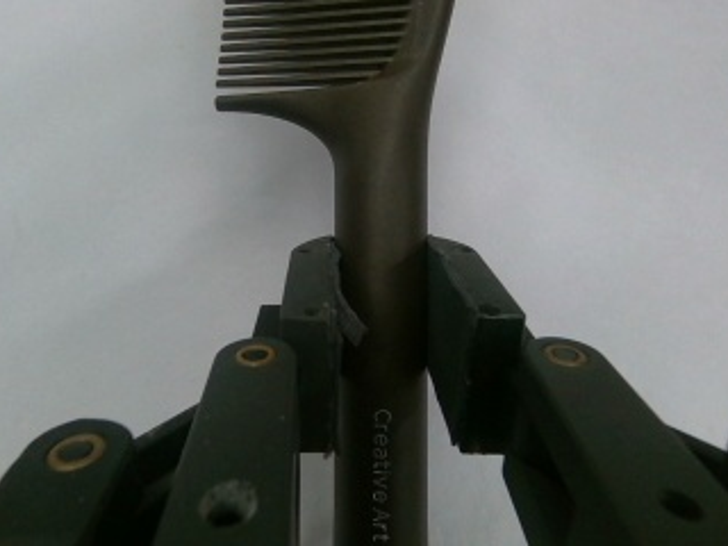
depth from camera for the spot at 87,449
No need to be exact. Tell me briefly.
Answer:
I'd estimate 0.06 meters.
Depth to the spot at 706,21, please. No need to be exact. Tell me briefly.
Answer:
It's 0.17 meters away.
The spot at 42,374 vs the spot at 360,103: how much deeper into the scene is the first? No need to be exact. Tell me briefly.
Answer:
The spot at 42,374 sits 0.04 meters further back.
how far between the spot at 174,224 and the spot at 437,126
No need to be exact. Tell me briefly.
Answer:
I get 0.08 meters.
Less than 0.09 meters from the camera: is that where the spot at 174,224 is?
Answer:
nope
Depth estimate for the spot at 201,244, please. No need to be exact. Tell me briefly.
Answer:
Looks like 0.14 meters.
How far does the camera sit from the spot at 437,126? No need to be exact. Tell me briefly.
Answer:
0.15 meters or so.
